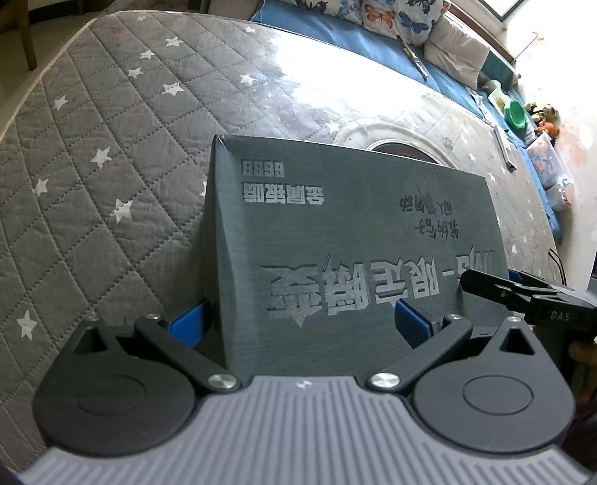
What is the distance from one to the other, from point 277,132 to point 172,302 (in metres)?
0.207

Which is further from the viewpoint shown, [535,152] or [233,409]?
[535,152]

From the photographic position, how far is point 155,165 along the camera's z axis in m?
0.226

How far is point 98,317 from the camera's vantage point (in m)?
0.164

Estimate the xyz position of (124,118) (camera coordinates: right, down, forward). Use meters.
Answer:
(-0.189, -0.122, 0.230)

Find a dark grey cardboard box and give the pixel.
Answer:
[355,261]

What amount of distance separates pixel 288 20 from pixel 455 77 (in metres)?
1.347

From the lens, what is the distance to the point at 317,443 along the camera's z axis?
4.1 centimetres

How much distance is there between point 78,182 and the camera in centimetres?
19.2

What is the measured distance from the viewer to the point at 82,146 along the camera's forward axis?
0.202 metres

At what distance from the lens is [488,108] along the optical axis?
1.685 m

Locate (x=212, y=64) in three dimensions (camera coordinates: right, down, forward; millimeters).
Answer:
(-119, -224, 303)

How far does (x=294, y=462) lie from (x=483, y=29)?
10.676 ft

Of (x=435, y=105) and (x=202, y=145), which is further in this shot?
(x=435, y=105)

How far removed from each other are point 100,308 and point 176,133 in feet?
0.592

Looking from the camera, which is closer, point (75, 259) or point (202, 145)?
point (75, 259)

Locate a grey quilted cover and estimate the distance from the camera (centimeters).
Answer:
(93, 179), 19.8 centimeters

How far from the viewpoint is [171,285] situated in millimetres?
197

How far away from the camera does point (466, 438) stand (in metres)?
0.036
